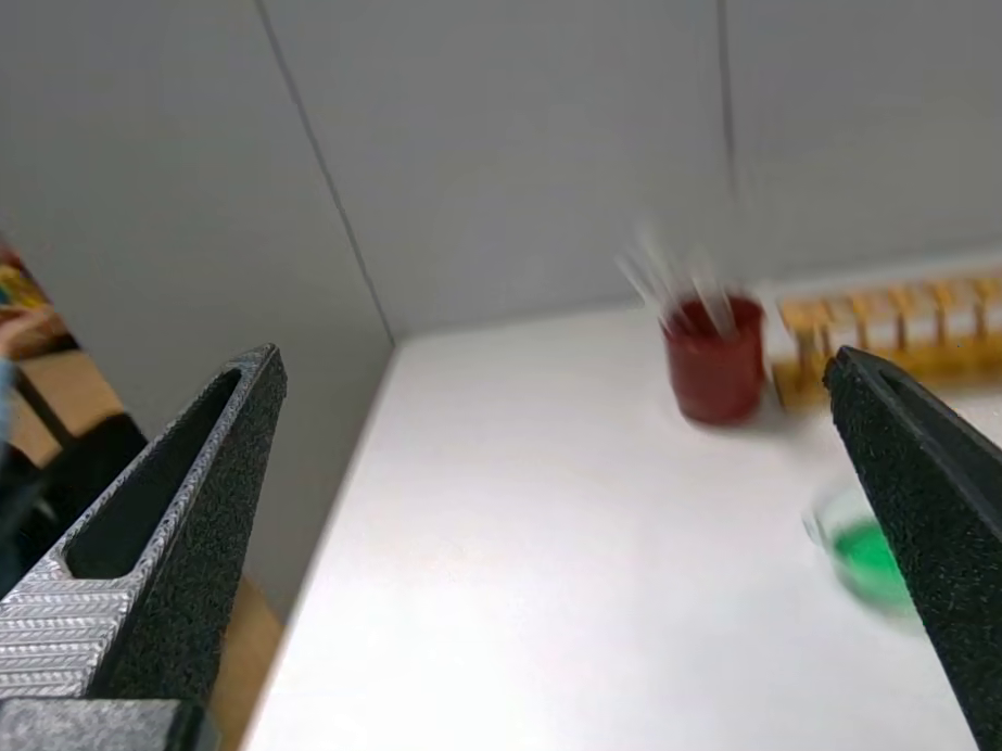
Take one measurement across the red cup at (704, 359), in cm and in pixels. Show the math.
Real span ≈ 7.3 cm
Opposite edges: (668, 361), (762, 358)
Span in the image = √((762 - 668)² + (361 - 358)²) = 94 px
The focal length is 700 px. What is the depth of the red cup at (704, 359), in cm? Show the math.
Depth = focal length × real span / span in the image = 700 × 7.3 / 94 = 54.4 cm
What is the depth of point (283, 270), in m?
0.825
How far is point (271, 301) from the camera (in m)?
0.856
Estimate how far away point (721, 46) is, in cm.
61.5
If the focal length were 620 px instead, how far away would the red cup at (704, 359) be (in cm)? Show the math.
Depth = focal length × real span / span in the image = 620 × 7.3 / 94 = 48.1 cm
